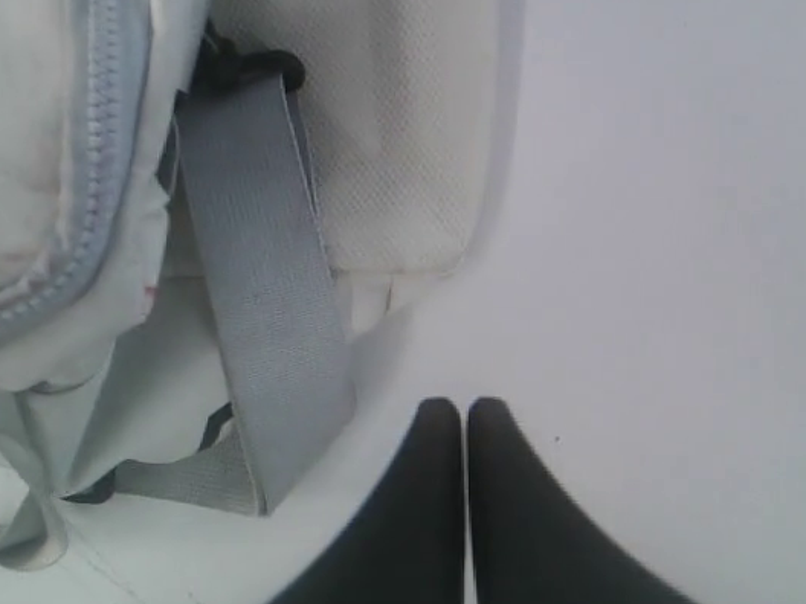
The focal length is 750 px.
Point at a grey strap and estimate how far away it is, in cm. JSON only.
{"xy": [246, 177], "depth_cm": 23.6}
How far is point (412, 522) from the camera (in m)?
0.082
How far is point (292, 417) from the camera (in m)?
0.251
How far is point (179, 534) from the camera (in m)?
0.286
